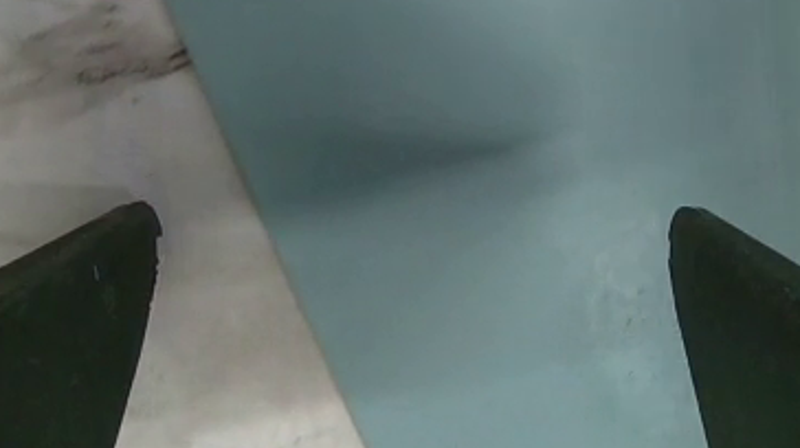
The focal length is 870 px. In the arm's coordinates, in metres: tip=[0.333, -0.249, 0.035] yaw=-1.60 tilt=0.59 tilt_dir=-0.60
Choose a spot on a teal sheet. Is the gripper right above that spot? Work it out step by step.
Teal sheet: pixel (475, 84)
Going straight down, the gripper lands at: (380, 178)
Gap right in the picture ≈ 0.019 m
Gap up in the picture ≈ 0.018 m
Picture right, in the arm's axes = (cos(yaw), sin(yaw)) = (cos(-1.60), sin(-1.60)) = (-0.029, -1.000)
Picture up, in the arm's axes = (-sin(yaw), cos(yaw)) = (1.000, -0.029)
Move = gap right * picture right + gap up * picture up = 0.019 * (-0.029, -1.000) + 0.018 * (1.000, -0.029) = (0.017, -0.020) m
New position = tip + move = (0.333, -0.249) + (0.017, -0.020) = (0.350, -0.269) m
Distance to move = sqrt(0.017^2 + (-0.020)^2) = 0.026 m
Lined up (within 0.02 m)? 0.026 >= 0.02, so no
